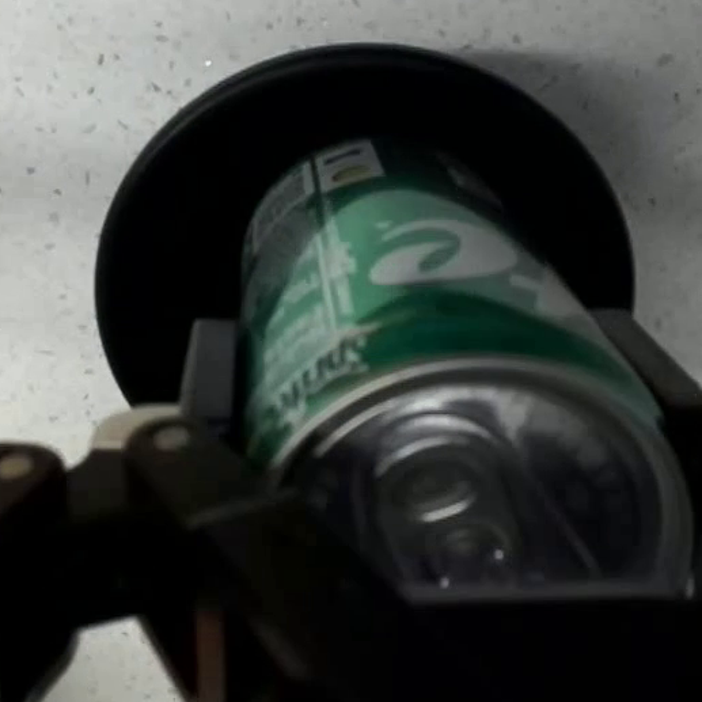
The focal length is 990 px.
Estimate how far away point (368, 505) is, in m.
0.131
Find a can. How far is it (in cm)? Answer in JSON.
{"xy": [451, 408], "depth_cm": 12.7}
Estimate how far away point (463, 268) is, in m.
0.144
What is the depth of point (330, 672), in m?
0.076
